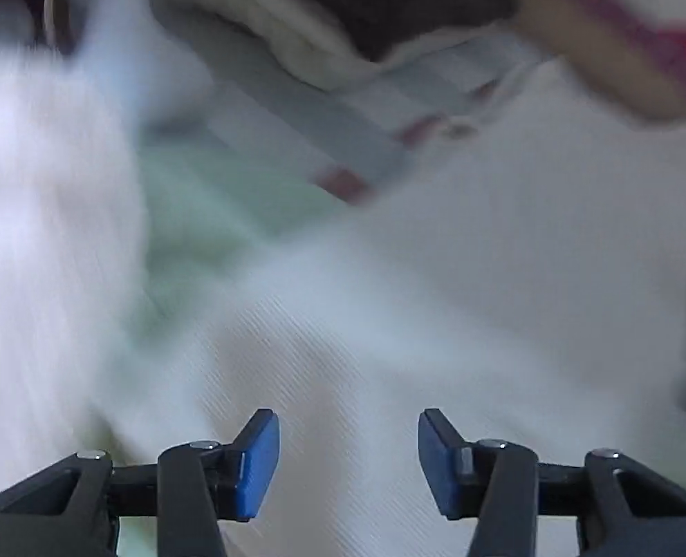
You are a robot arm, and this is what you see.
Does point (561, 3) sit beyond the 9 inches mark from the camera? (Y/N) Y
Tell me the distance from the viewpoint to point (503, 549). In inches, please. That's 2.5 inches.
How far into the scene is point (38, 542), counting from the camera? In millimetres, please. That's 58 millimetres.
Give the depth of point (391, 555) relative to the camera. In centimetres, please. Point (391, 555) sits about 20.6 centimetres away.
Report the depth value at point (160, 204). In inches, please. Close to 12.3 inches.
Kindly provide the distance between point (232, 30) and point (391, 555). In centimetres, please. About 48.1 centimetres apart.
